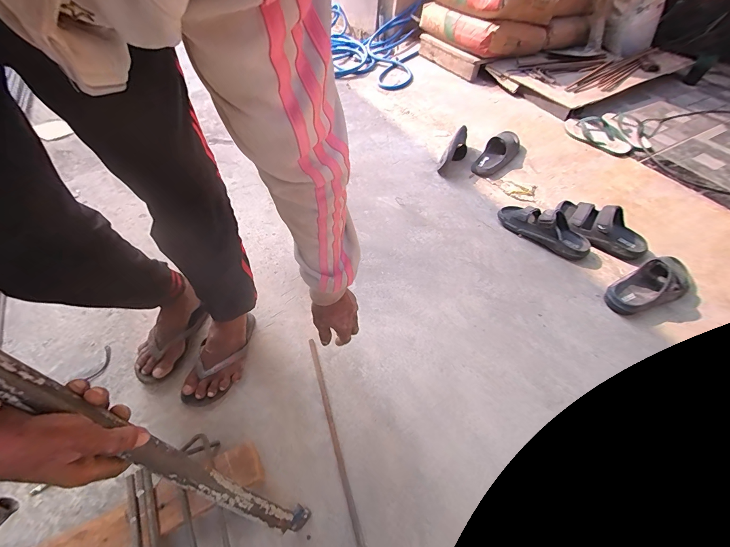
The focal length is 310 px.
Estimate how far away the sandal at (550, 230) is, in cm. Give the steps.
Edges: (502, 207), (590, 252)
Actual size ≈ 30.1 cm
Size in the image = √((590 - 502)² + (252 - 207)²) = 99 px
Depth = focal length · actual size / size in the image = 310 · 30.1 / 99 = 94.3 cm
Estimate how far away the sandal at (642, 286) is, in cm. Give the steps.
Edges: (604, 301), (688, 270)
Actual size ≈ 24.0 cm
Size in the image = √((688 - 604)² + (301 - 270)²) = 90 px
Depth = focal length · actual size / size in the image = 310 · 24.0 / 90 = 82.7 cm
